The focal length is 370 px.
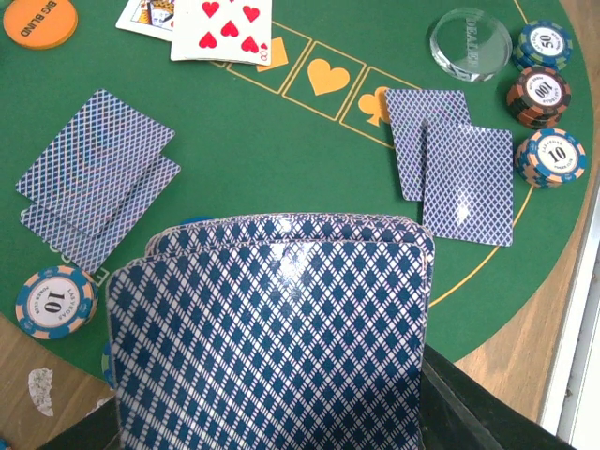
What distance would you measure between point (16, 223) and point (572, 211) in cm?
36.6

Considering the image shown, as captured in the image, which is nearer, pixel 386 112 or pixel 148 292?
pixel 148 292

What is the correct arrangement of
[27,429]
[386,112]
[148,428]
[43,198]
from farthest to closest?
[386,112] > [43,198] > [27,429] > [148,428]

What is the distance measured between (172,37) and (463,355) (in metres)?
0.292

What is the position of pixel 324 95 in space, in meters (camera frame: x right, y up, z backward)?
(0.019, 0.096, -0.263)

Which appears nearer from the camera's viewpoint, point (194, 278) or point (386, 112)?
point (194, 278)

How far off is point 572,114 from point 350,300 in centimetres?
30.0

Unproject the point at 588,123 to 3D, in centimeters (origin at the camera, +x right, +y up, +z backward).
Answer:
(21.7, 7.9, -27.3)

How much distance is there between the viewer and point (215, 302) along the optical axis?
6.4 cm

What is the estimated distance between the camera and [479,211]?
24.2 centimetres

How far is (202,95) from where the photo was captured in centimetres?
25.7

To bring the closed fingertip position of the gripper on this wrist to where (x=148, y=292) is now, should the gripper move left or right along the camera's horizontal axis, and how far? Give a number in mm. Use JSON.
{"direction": "left", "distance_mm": 26}

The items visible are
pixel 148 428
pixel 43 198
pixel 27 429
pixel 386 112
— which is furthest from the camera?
pixel 386 112

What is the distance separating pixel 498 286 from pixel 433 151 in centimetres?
9.8

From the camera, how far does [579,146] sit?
247 mm

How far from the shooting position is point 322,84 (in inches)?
10.44

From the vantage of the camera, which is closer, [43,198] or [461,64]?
[43,198]

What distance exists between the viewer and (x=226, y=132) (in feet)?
0.821

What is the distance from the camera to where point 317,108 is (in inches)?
10.24

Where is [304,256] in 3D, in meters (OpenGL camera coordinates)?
(0.001, -0.005, -0.067)

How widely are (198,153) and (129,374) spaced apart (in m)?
0.201

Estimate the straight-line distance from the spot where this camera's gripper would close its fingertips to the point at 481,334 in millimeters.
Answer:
176

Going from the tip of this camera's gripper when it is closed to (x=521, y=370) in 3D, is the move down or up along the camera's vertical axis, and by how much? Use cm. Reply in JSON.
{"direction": "down", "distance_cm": 5.3}

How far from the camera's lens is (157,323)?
0.062m

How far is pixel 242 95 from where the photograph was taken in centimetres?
25.9

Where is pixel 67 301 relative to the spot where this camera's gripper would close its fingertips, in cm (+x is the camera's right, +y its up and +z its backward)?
(-12.9, -0.6, -10.7)

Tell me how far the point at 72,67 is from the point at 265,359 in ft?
0.913
